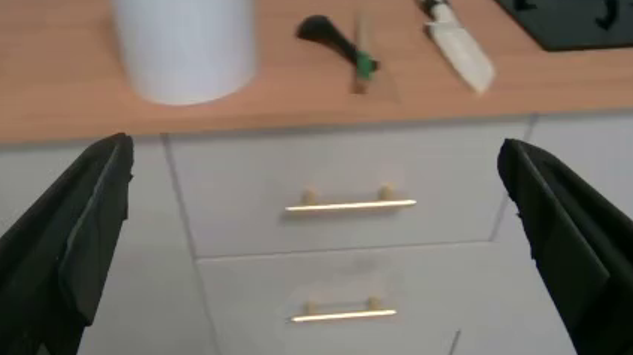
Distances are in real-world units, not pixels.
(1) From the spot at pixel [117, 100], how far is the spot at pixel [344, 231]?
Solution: 311 mm
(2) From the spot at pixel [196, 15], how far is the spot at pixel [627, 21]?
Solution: 534 mm
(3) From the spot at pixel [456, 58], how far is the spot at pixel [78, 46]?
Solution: 442 mm
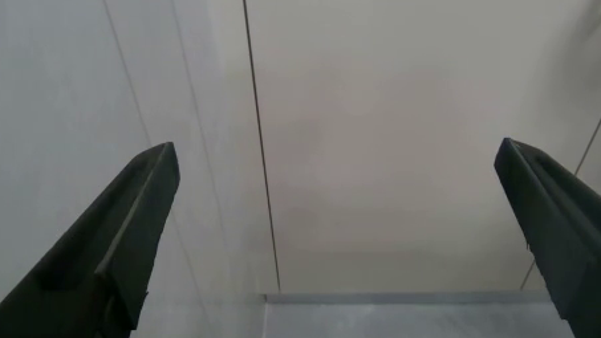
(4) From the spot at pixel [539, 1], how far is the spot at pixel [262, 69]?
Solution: 271 mm
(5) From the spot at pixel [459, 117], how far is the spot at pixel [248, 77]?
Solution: 237 mm
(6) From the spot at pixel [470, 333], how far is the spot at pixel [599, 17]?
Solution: 558 mm
